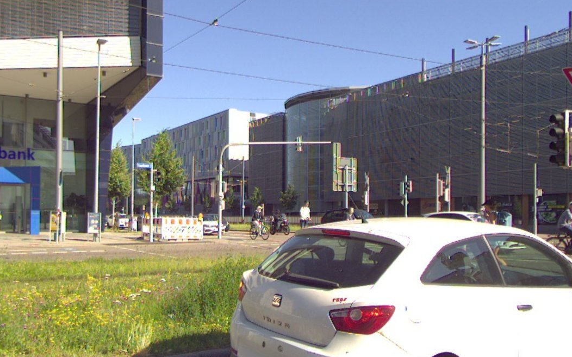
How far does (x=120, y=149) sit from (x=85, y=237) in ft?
78.8

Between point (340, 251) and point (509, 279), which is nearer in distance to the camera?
point (340, 251)

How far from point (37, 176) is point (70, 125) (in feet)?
16.9

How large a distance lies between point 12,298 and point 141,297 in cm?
174

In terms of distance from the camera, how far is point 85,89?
3153cm

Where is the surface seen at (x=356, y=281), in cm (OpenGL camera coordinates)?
(41, -59, -324)

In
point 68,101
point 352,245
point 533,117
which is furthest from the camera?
point 533,117

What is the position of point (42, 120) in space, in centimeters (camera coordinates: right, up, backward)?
(-1751, 406, -3683)

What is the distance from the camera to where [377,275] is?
3391 millimetres

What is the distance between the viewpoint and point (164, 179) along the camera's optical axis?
37.2 m

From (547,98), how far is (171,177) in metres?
53.7

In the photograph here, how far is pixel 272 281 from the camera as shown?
143 inches

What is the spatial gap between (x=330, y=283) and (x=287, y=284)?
301mm

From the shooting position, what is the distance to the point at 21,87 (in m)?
30.5

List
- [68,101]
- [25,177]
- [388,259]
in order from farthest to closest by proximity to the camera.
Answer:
[68,101] → [25,177] → [388,259]

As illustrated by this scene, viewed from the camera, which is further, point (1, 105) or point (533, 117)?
point (533, 117)

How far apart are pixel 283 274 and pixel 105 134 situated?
30.7 metres

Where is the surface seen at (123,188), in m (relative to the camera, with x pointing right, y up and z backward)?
(-14.16, -0.86, -45.45)

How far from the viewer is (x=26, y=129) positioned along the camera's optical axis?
1296 inches

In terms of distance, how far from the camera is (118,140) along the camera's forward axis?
45601 mm

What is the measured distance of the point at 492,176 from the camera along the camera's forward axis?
252 feet

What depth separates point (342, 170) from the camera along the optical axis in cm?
3745
